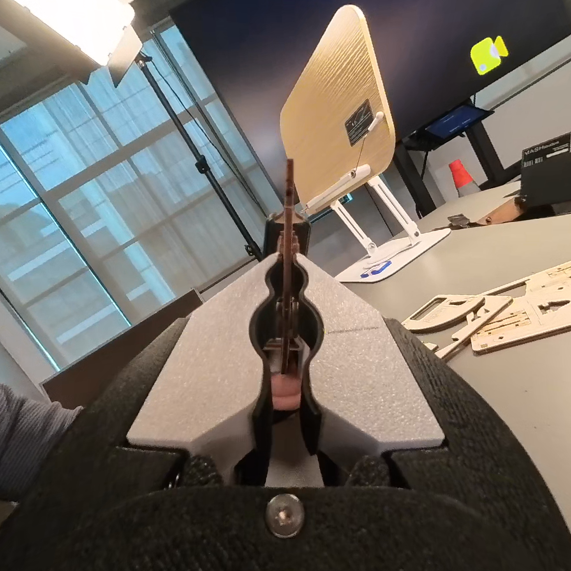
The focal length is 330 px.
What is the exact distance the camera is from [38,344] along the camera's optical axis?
2878 millimetres

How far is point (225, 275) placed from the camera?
2986mm

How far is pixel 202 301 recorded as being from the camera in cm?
282.5

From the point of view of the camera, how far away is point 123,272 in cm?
291.3

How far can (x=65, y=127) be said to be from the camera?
2.765 metres

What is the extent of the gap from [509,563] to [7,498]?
48.3cm

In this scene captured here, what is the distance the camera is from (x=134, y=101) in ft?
9.172

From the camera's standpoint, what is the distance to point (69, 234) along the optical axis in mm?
2842

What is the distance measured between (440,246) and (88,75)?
3.677 ft

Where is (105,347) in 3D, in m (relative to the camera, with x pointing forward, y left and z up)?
(2.638, 1.431, -0.494)

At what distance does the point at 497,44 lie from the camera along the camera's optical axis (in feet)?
4.996

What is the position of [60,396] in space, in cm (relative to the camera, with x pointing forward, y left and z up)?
(258.2, 175.0, -86.9)

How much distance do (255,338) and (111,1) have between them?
1.123 meters

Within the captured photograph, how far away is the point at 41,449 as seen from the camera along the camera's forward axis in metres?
0.363

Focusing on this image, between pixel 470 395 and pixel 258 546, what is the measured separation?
5.3 cm

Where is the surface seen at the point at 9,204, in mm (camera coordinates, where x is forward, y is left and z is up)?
(2773, 2297, 668)

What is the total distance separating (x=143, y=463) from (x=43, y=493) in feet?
0.052
